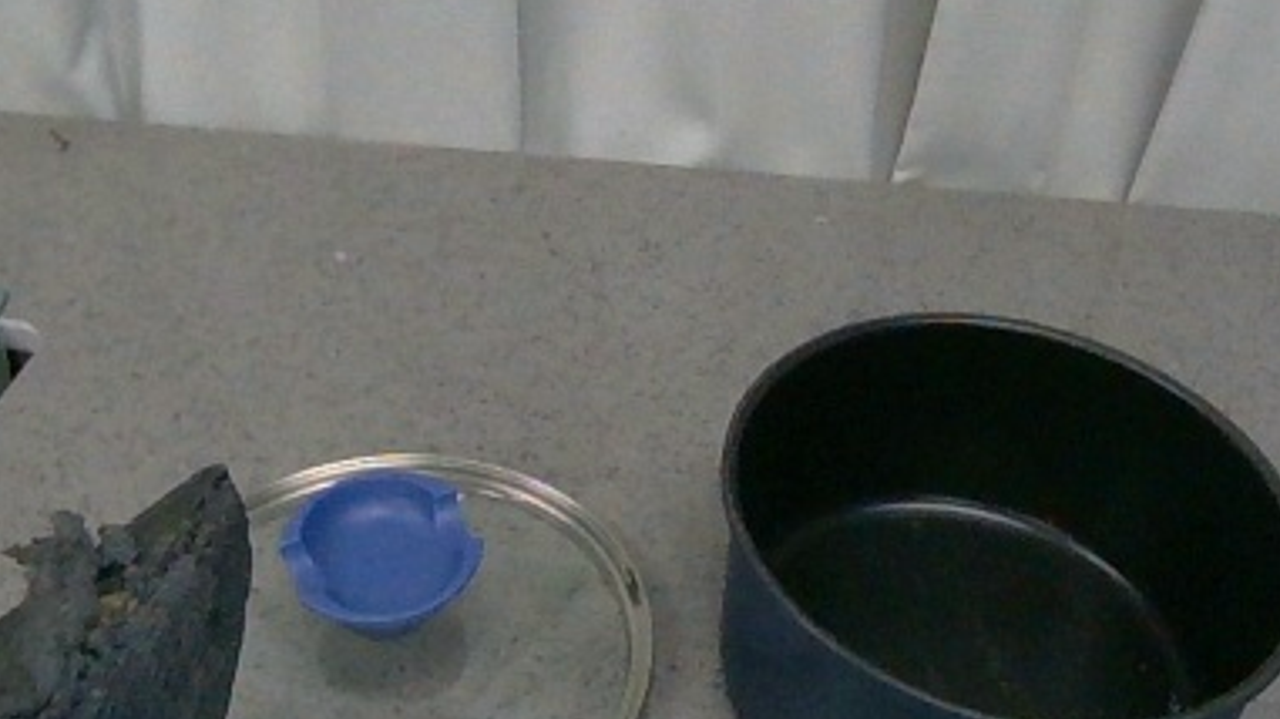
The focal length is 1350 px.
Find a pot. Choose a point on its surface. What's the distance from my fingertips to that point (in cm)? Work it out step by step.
Where the fingertips would meet: at (811, 517), depth ≈ 10.2 cm
Pot: at (1022, 572), depth ≈ 47.3 cm
Ahead = object depth - fingertip depth = 47.3 - 10.2 = 37.1 cm
Right of the fingertips ≈ 11.2 cm
Down from the fingertips ≈ 8.7 cm
Straight-line distance = √(ahead² + right² + down²) = √(37.1² + 11.2² + 8.7²) = 39.7 cm
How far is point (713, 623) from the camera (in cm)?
45.3
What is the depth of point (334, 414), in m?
0.533
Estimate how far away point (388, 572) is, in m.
0.402
